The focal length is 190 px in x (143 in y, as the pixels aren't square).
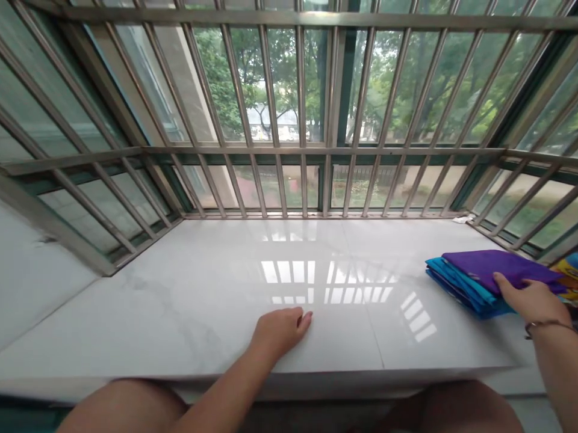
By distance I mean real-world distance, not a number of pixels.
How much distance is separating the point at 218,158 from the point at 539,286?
1.11 m

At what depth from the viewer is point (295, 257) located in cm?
124.8

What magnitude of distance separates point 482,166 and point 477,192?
0.524 ft

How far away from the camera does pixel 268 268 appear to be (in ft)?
4.36

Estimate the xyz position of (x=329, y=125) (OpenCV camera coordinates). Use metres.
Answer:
(0.143, -0.430, 0.632)

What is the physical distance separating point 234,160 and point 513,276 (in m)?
1.04

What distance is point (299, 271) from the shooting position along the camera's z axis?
4.486ft

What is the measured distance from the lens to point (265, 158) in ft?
2.78

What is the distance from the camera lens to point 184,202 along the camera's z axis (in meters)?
1.10

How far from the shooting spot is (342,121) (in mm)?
658

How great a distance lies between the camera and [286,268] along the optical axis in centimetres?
132.4

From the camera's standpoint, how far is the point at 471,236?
0.79m

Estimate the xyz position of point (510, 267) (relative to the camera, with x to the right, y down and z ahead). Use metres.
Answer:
(0.616, 0.188, 0.441)

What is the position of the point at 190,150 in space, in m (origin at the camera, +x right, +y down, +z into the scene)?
(-0.366, -0.332, 0.758)

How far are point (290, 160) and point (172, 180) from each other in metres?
0.58

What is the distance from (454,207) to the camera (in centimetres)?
86.5
